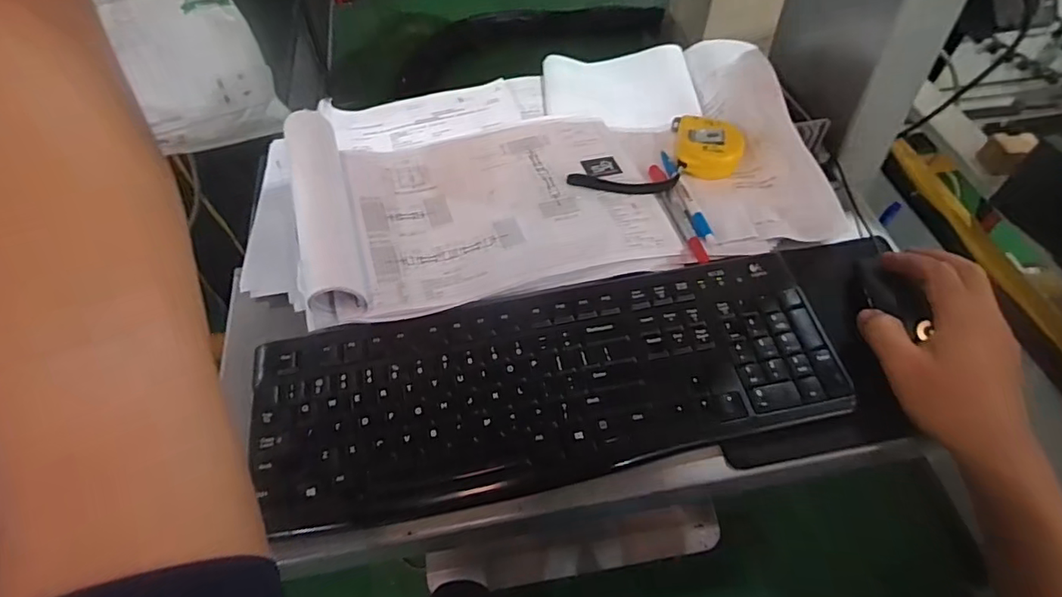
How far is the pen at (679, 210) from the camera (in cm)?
51.4
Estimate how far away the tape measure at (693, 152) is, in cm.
53.6
